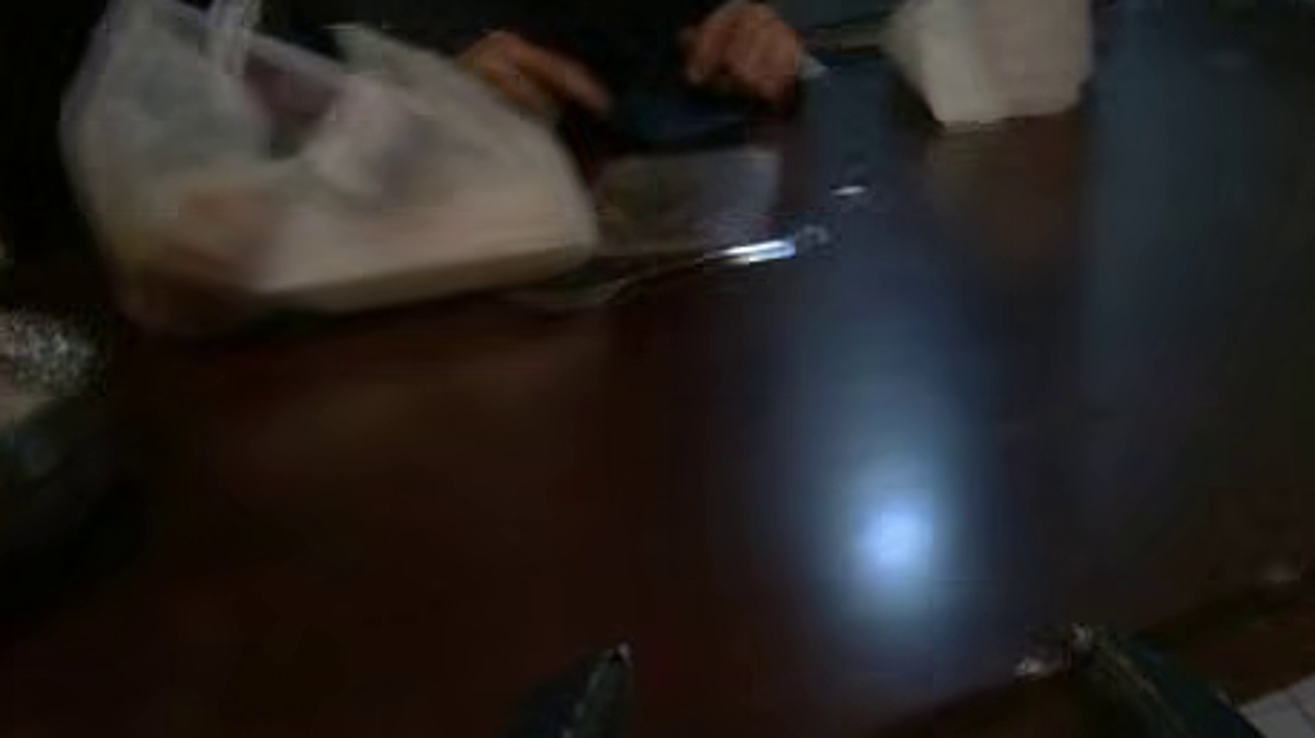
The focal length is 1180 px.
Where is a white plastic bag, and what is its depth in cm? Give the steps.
Pixel: (254, 173)
Endpoints: (71, 89), (498, 283)
Apparent size = √((498 - 71)² + (283 - 89)²) = 469 px
Real size ≈ 24.6 cm
Distance from the camera = focal length · real size / apparent size = 1180 · 24.6 / 469 = 61.9 cm
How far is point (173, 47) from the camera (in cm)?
61.6
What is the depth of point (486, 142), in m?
0.604
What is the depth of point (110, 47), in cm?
62.0
